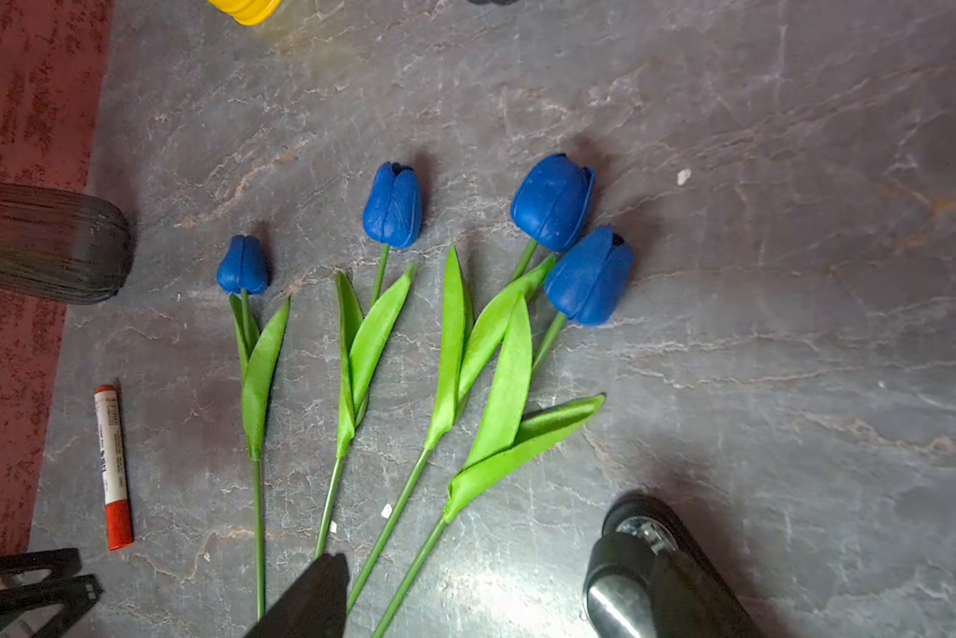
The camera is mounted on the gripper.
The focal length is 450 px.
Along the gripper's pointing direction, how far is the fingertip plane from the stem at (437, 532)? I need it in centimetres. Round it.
It's 11 cm.
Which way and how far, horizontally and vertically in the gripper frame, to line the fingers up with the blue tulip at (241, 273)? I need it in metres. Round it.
The gripper should go 0.18 m to the left and 0.03 m down.
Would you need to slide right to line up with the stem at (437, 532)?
No
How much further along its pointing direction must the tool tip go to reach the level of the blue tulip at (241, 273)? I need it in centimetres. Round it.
24 cm along the approach axis.
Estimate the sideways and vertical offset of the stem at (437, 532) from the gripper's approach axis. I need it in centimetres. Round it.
The in-plane displacement from the gripper axis to the stem at (437, 532) amounts to 3 cm to the left and 12 cm down.
